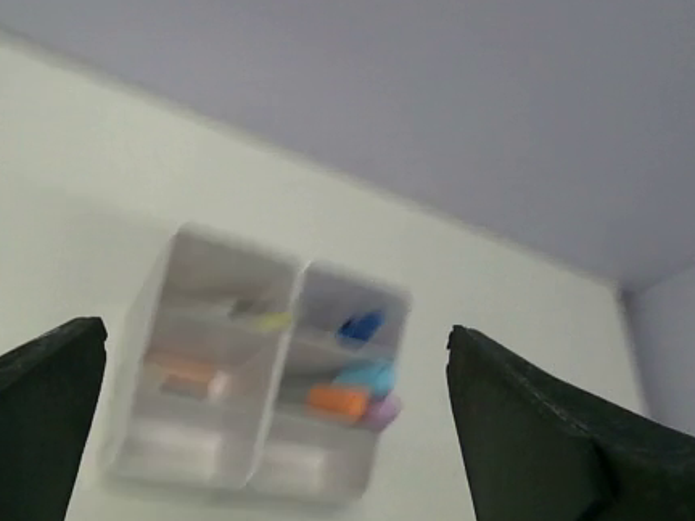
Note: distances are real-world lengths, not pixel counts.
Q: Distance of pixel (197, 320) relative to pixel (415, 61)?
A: Around 321 mm.
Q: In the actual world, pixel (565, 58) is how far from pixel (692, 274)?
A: Around 437 mm.
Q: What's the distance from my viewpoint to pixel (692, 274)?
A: Around 866 mm.
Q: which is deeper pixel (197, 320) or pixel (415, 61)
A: Pixel (415, 61).
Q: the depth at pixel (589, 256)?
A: Around 856 mm.
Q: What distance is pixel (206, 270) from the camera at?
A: Around 444 mm.
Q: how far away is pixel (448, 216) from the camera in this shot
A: Around 786 mm.
